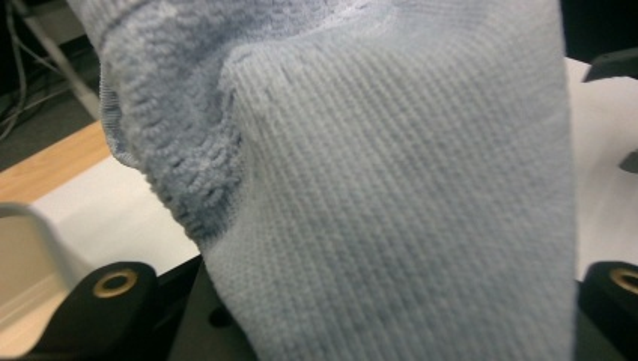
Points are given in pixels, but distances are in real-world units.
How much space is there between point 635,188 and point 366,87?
40.5cm

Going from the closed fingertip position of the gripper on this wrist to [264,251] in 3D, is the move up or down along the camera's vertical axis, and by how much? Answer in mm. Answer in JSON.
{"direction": "down", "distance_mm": 18}

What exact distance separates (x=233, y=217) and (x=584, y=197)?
14.79 inches

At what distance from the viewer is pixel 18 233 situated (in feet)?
0.791

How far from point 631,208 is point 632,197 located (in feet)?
0.049

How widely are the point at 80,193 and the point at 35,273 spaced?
0.097 m

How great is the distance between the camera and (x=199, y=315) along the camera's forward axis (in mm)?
61

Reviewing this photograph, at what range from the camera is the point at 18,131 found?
4.569 ft

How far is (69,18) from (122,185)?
4.702 ft

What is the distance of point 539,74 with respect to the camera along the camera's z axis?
57 mm

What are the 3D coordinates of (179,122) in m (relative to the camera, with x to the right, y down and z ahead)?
(-0.029, -0.012, 0.067)

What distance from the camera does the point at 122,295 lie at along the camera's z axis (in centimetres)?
6.1

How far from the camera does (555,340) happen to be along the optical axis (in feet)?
0.167

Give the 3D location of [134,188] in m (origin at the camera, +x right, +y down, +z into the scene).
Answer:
(-0.194, 0.008, 0.341)

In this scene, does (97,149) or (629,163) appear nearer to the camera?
(629,163)

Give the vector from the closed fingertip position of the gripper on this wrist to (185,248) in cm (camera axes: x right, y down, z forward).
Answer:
(-12.6, 6.7, 19.0)

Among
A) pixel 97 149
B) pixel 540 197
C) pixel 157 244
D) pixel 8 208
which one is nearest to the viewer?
pixel 540 197

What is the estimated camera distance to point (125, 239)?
30.5 cm

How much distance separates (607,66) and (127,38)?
35.6 centimetres

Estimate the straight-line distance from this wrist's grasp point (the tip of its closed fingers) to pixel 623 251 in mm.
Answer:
321

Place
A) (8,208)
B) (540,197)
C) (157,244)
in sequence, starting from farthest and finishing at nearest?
(157,244) → (8,208) → (540,197)

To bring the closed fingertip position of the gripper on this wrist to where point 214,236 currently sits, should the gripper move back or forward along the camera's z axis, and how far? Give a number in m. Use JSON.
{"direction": "back", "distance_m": 0.040}

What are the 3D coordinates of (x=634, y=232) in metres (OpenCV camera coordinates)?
(0.285, 0.047, 0.294)

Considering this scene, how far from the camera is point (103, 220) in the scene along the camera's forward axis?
0.319 m

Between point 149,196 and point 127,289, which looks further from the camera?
point 149,196

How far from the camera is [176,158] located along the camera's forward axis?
0.067 meters
